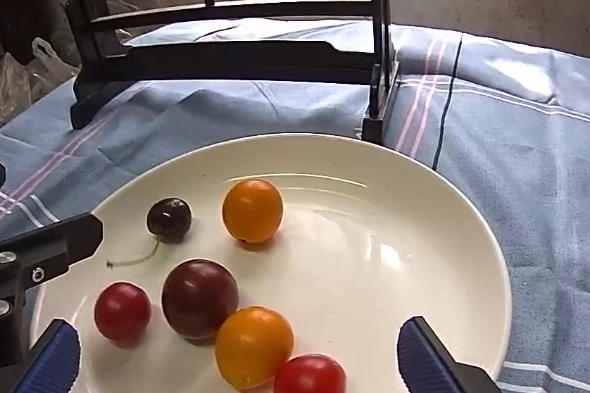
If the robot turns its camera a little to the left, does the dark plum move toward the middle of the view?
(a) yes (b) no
a

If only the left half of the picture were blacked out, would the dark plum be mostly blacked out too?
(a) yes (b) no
a

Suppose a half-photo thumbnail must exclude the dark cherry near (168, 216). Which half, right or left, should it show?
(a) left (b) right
b

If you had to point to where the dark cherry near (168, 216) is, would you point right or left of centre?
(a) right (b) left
b

